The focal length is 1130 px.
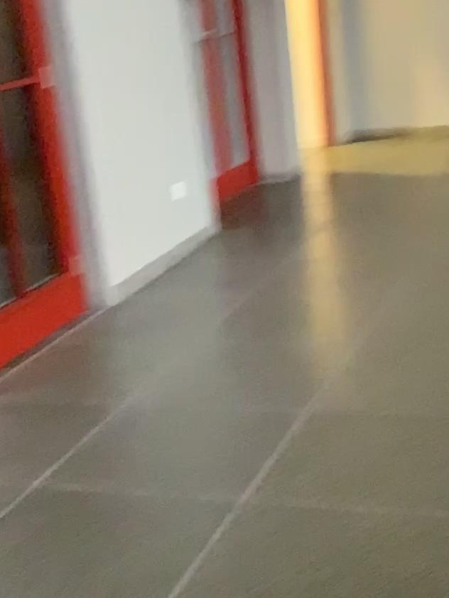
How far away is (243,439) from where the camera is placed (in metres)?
3.71

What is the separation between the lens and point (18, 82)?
4.95 meters

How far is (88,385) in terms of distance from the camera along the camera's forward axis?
438cm

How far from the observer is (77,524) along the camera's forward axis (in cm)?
322

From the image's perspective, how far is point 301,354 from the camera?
4470 mm

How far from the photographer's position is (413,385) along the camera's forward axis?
4011mm

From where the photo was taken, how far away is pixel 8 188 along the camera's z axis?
4.86m

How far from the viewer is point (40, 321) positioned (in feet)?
16.1

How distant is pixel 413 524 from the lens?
3.03 meters
